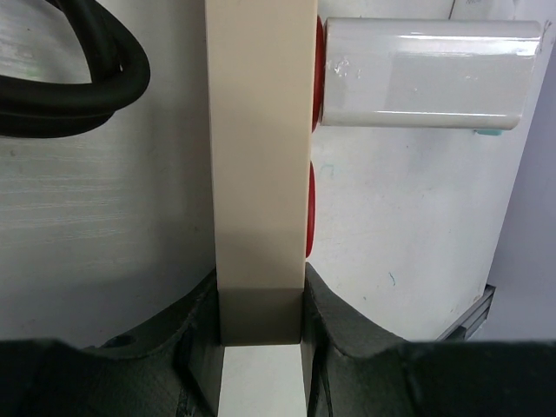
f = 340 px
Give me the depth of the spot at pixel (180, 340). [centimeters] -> About 7.1 centimeters.
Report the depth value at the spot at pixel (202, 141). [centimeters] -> About 12.6 centimeters.
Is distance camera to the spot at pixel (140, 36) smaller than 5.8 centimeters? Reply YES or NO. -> NO.
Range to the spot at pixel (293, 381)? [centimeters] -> About 21.7 centimeters.
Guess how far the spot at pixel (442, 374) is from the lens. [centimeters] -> About 3.3 centimeters.
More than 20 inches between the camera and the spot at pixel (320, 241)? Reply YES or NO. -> NO.
